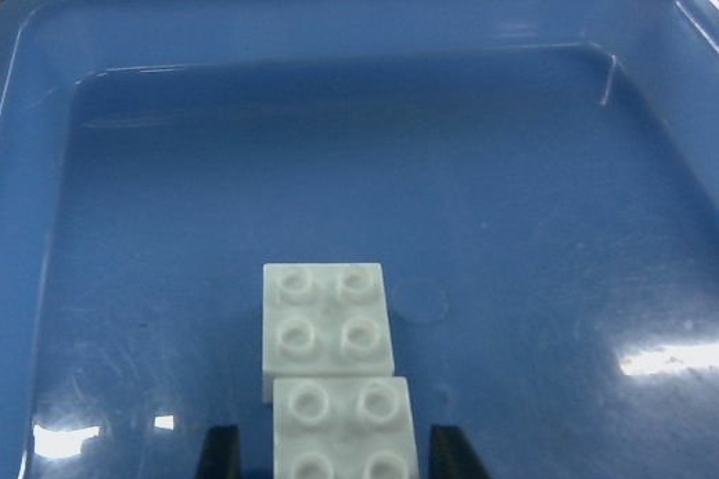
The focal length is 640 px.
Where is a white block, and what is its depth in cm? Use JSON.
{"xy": [347, 472], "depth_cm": 13.7}
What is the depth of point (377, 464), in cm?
13.7
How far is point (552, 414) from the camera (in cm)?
16.9
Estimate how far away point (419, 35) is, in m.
0.26
